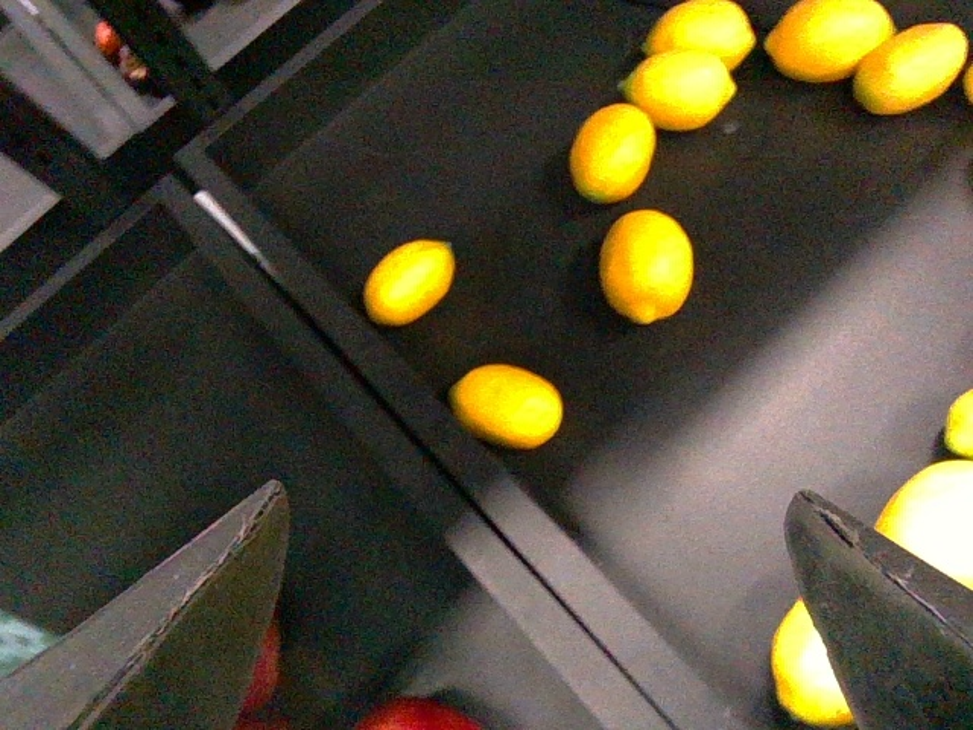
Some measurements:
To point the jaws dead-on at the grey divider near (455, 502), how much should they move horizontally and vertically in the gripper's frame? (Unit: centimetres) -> left 2.8 centimeters / down 18.9 centimeters
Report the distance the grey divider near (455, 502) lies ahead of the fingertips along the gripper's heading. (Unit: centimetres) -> 21.0 centimeters
